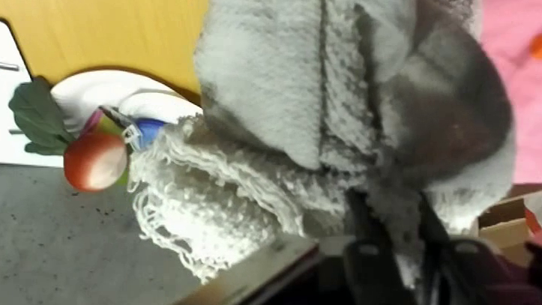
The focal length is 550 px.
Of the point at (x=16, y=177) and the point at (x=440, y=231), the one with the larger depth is the point at (x=16, y=177).
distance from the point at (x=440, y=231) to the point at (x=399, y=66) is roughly 5.2 centimetres
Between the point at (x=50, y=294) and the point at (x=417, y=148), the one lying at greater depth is the point at (x=50, y=294).
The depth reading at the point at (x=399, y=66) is 16.1 centimetres.
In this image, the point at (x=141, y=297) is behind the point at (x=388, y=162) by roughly 60.4 centimetres.
